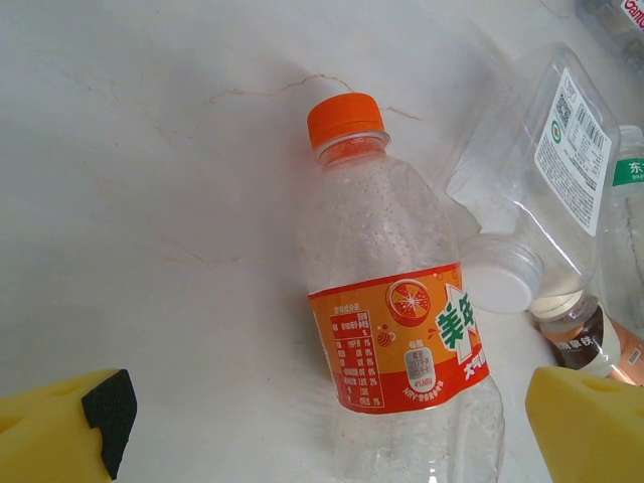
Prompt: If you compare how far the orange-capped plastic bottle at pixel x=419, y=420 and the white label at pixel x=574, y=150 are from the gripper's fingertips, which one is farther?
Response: the white label

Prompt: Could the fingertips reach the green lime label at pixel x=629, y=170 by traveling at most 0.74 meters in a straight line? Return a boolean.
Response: true

